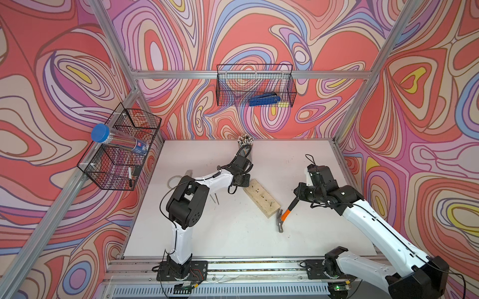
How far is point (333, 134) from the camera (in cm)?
124.6
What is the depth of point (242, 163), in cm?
79.9
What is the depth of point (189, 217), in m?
0.512
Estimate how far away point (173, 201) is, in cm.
54.4
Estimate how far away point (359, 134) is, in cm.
103.7
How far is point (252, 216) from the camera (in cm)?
90.3
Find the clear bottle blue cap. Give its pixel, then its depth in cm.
(101, 132), 63.0 cm
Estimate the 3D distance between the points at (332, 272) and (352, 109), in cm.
86.7
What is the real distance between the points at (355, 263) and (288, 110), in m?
0.822
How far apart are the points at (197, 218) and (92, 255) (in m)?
0.479
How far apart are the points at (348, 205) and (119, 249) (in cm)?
96.0
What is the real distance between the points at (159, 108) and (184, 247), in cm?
79.8
